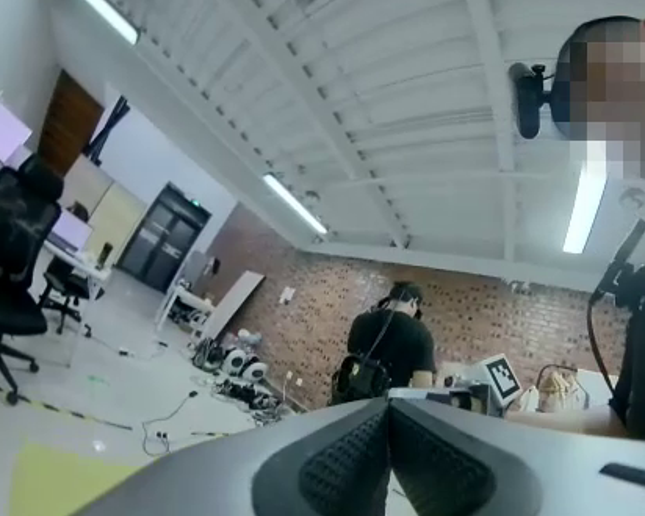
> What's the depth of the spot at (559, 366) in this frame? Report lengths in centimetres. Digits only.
102.7
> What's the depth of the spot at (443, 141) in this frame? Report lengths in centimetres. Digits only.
149.9
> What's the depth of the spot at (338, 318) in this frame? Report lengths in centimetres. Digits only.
286.4
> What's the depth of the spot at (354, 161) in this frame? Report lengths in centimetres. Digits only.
205.4
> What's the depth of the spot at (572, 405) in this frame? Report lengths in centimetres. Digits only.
72.4
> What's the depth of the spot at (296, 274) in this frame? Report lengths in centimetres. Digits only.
382.7
